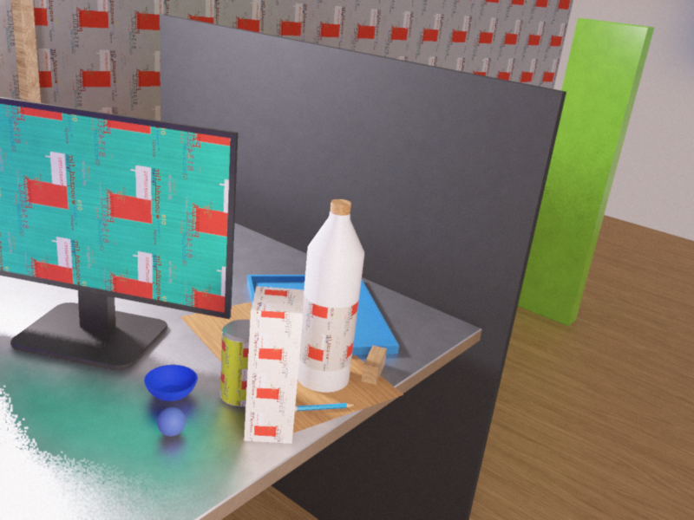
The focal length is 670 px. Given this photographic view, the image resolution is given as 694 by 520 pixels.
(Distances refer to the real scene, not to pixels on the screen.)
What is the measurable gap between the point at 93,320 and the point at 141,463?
14.15 inches

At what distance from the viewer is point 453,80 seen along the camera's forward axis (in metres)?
1.379

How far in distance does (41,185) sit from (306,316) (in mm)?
476

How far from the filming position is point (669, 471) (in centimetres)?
241.6

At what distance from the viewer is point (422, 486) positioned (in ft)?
5.647

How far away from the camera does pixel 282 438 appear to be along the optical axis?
0.953 meters

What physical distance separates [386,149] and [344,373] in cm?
62.9

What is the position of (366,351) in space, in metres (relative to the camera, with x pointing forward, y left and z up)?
(1.202, -0.035, -0.165)

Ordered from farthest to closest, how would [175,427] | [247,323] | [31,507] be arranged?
[247,323]
[175,427]
[31,507]

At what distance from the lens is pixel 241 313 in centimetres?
130.0

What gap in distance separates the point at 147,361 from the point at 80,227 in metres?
0.246

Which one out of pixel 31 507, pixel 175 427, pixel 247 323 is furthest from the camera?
pixel 247 323

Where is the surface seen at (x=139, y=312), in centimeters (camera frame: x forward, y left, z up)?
(126.2, 39.4, -9.9)

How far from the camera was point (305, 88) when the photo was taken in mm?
1637

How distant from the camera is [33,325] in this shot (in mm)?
1162

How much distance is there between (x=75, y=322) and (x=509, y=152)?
886 millimetres

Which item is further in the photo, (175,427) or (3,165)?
(3,165)

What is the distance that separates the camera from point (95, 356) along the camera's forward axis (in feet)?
3.588

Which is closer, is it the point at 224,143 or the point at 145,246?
the point at 224,143

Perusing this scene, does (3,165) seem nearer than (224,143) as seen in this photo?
No

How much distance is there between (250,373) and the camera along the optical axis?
0.908 metres

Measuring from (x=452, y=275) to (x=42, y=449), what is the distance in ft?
2.993

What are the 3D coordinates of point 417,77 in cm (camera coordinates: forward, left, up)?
(143.1, -15.2, 39.2)
